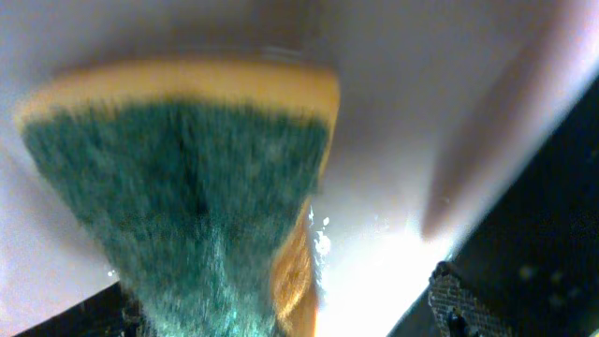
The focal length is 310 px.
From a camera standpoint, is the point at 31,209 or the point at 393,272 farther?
the point at 393,272

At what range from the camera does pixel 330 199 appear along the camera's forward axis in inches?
3.56

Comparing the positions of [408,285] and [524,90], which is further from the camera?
[408,285]

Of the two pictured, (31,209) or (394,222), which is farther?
(394,222)

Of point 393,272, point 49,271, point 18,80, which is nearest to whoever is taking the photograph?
point 18,80

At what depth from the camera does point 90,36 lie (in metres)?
0.060

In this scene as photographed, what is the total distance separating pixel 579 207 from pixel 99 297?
0.416 ft

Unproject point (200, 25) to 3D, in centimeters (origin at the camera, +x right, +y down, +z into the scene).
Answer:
(-2.1, -3.0, 6.3)

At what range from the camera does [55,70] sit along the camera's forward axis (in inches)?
2.43

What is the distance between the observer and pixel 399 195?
9.4 centimetres

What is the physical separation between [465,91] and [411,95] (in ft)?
0.052

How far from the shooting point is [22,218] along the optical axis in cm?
7.5

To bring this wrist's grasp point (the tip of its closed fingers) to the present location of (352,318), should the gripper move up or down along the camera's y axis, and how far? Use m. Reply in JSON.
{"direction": "down", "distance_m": 0.025}

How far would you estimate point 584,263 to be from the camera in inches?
3.21

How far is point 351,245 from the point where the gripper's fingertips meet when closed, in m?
0.020

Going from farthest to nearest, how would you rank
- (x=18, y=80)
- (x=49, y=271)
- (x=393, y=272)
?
(x=393, y=272), (x=49, y=271), (x=18, y=80)

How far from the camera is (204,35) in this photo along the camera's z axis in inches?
2.52

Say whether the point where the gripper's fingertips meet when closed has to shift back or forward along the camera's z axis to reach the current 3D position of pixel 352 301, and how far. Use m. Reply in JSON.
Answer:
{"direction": "forward", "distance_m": 0.019}

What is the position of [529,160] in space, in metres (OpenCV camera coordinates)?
(0.074, -0.003, 0.098)

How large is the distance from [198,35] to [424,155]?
68mm

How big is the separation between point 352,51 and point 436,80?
0.081ft

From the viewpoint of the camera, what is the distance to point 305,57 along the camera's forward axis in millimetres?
70

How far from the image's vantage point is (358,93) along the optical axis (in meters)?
0.077

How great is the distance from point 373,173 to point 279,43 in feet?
0.146

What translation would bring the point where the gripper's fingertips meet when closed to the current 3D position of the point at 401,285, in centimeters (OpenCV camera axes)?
(3.9, 1.1, 2.0)

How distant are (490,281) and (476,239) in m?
0.014

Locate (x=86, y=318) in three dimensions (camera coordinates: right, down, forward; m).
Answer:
(-0.043, 0.030, 0.060)
